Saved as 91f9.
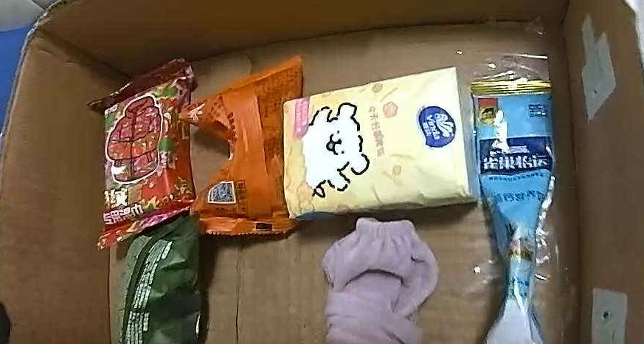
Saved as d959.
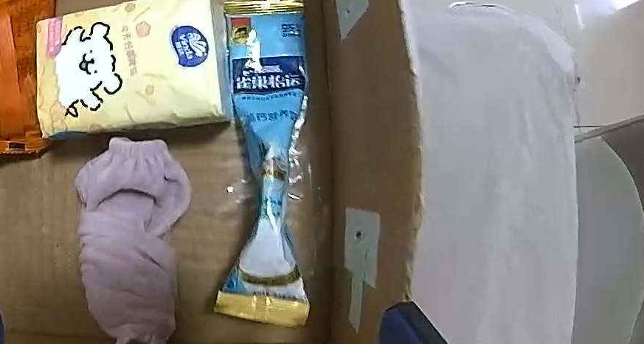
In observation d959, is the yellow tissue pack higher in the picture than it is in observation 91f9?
yes
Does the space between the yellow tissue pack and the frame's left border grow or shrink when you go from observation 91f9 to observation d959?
shrink
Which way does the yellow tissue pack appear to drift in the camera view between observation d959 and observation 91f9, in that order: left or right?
right
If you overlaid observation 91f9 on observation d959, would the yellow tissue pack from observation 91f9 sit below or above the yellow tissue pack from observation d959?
below
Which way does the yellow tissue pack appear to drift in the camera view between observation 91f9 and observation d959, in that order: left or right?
left
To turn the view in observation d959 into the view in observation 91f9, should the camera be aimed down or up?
up
